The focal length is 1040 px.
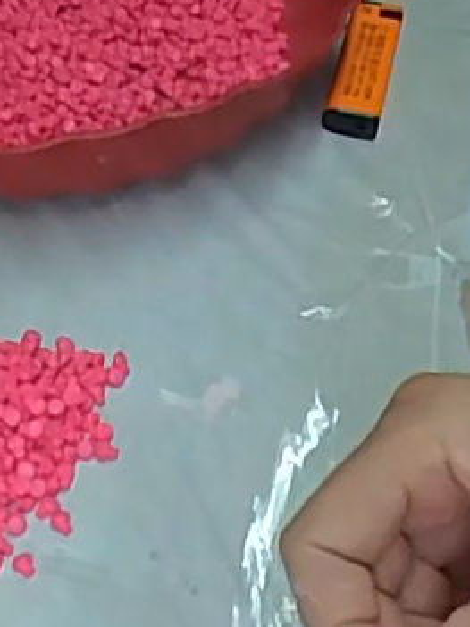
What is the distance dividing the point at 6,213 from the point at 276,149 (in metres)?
0.112

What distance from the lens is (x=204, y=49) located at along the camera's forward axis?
44.7 centimetres

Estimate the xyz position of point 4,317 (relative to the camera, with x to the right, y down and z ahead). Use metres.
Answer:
(-0.081, 0.001, 0.362)

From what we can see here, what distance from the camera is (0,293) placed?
36.7 centimetres

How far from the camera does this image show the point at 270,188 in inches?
16.05

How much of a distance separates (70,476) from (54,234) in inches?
4.02

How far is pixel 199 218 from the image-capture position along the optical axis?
39.8 cm

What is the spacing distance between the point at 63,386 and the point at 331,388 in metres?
0.089

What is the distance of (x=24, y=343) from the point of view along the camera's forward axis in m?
0.352

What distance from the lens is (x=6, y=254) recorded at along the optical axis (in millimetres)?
377

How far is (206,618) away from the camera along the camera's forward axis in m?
0.304

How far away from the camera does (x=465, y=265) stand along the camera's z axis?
0.392 metres

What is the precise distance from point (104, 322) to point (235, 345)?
4.6 centimetres

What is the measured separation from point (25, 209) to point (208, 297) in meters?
0.078

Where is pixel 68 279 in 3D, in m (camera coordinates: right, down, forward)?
(-0.060, -0.012, 0.372)

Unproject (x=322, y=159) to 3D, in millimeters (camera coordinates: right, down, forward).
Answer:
(35, -62, 424)

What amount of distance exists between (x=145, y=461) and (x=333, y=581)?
0.110 meters

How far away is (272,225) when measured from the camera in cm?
39.6
